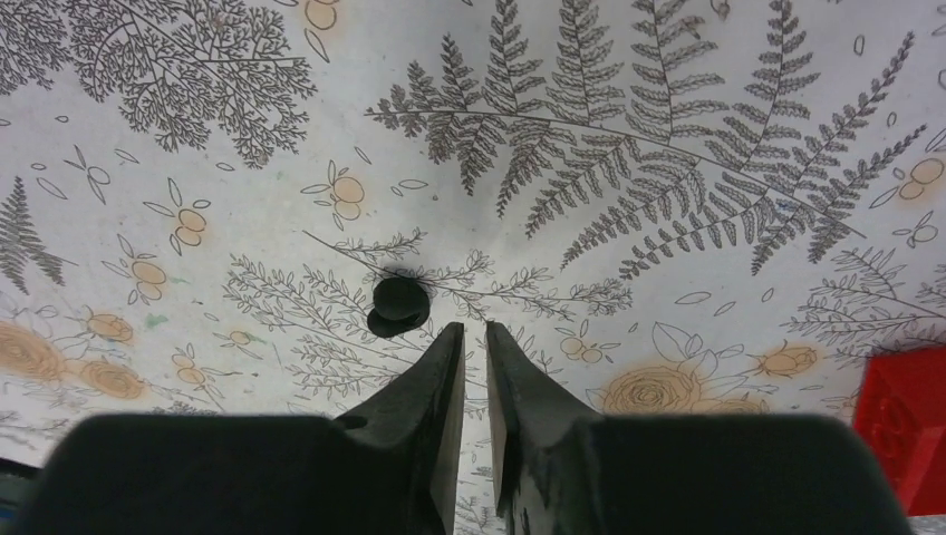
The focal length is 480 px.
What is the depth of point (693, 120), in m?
0.139
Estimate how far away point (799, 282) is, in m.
0.170
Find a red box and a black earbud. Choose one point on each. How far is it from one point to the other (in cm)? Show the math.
Red box: pixel (901, 404), depth ≈ 17.6 cm
Black earbud: pixel (398, 314), depth ≈ 17.6 cm
Gap in the image plane ≈ 18.8 cm
Depth gap = 17.6 - 17.6 = 0.0 cm
Distance = √(gap in the image plane² + depth gap²) = √(18.8² + 0.0²) = 18.8 cm
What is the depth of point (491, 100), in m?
0.139
